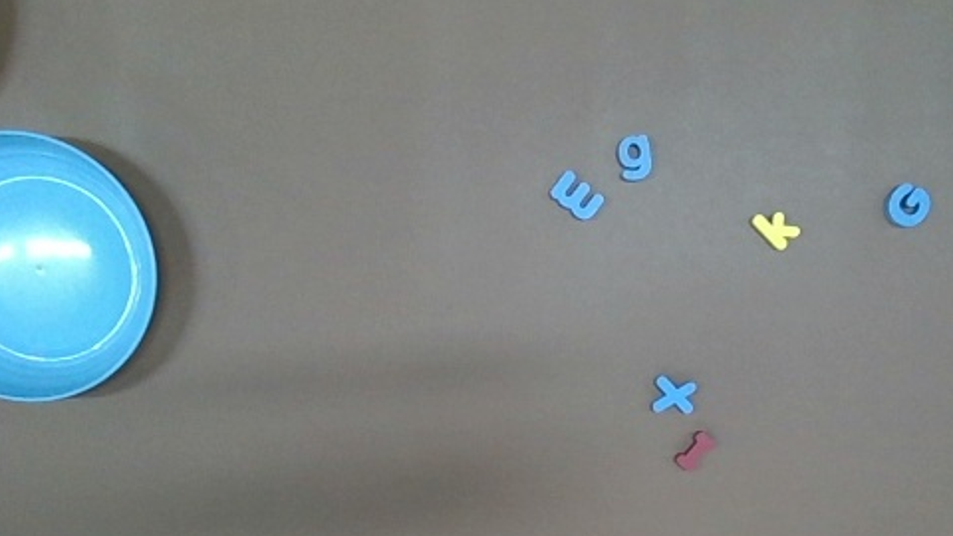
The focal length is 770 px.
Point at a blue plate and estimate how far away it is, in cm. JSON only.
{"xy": [42, 255], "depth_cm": 57.6}
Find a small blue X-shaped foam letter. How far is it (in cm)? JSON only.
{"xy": [674, 394], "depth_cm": 60.3}
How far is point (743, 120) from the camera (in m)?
0.577
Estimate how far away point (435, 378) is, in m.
0.600
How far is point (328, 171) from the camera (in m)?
0.576
